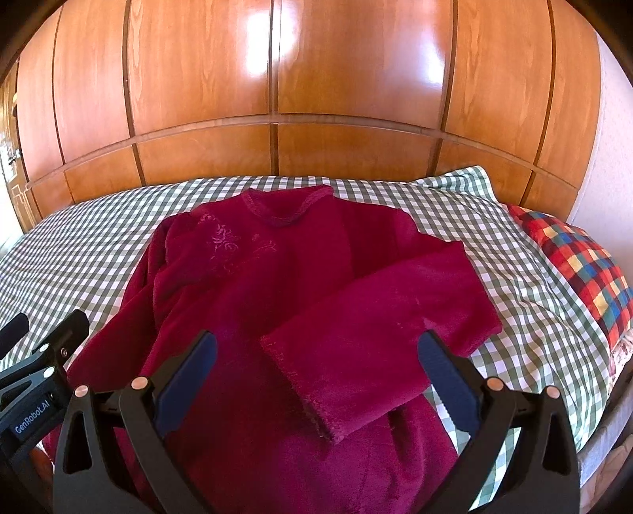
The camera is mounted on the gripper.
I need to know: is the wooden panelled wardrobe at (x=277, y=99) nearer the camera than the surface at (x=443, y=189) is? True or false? true
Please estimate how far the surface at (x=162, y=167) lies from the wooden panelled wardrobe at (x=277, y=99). 32.1 cm
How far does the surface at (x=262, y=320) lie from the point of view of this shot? 19.9 cm
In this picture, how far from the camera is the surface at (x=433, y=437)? 12.4 cm
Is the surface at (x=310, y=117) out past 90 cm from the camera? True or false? false
